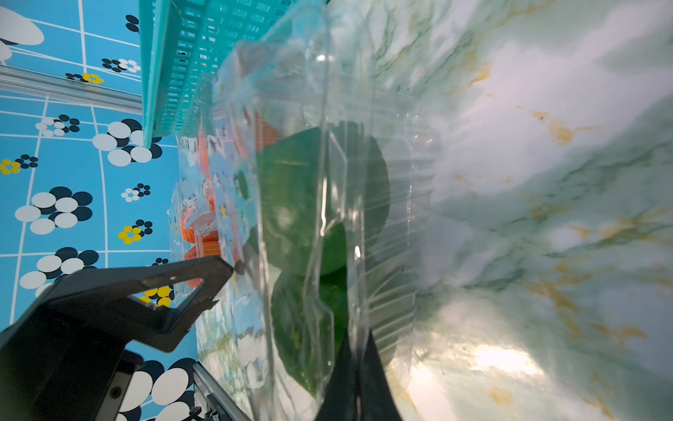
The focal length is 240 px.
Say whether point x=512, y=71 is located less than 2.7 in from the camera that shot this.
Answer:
no
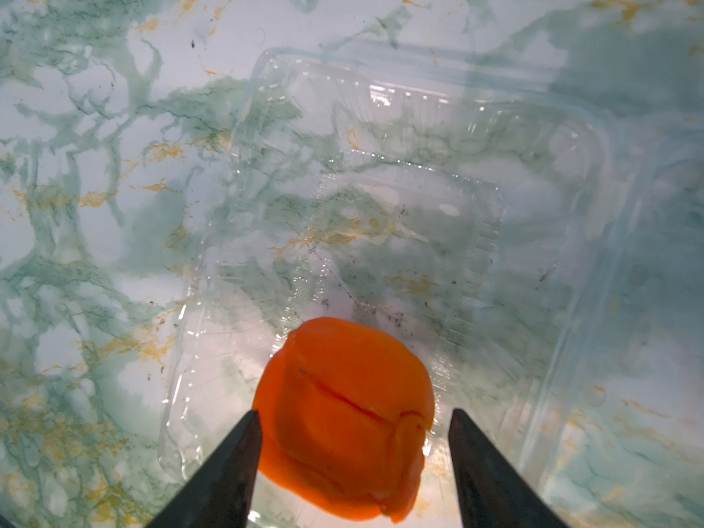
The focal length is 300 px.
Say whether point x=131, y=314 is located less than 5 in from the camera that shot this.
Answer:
no
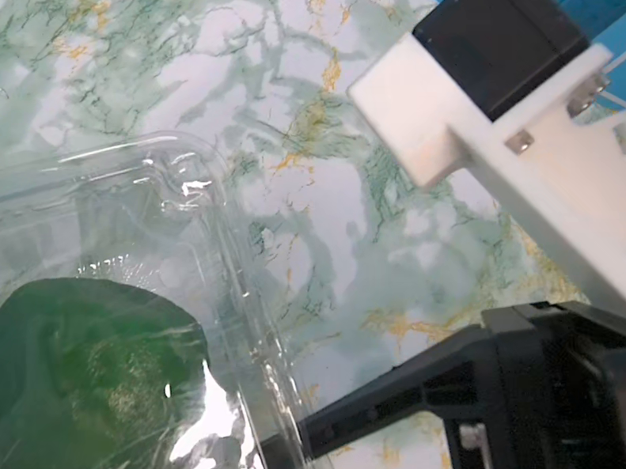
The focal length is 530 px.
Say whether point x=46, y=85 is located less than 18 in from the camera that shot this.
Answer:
yes
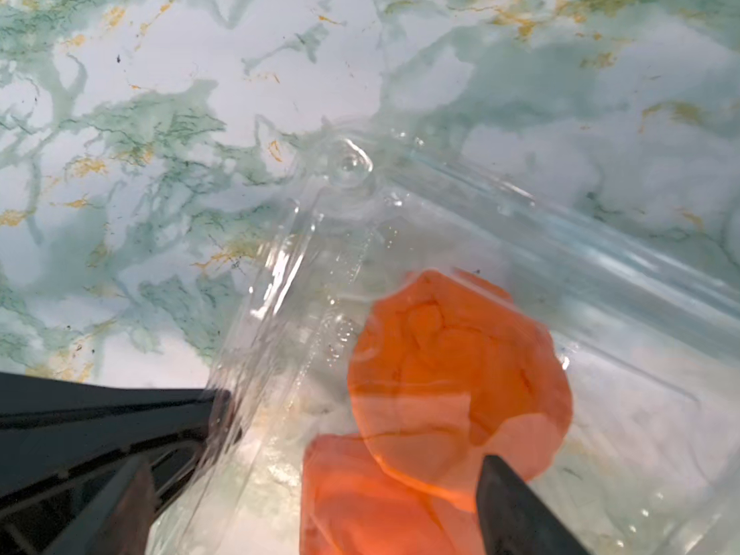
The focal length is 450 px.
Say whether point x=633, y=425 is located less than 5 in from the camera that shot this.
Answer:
no
